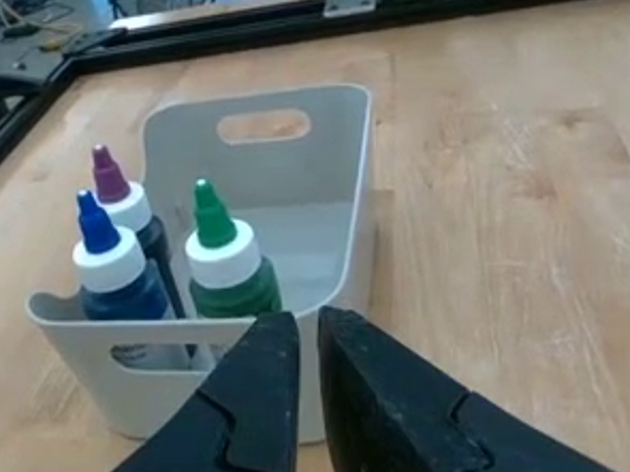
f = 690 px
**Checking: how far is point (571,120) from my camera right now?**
49.9 cm.

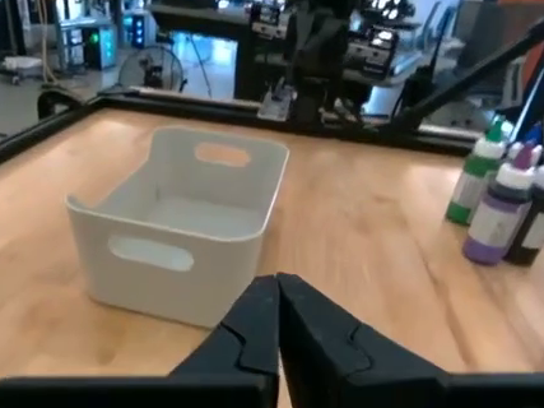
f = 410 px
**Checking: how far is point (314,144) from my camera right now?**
71.4 cm.

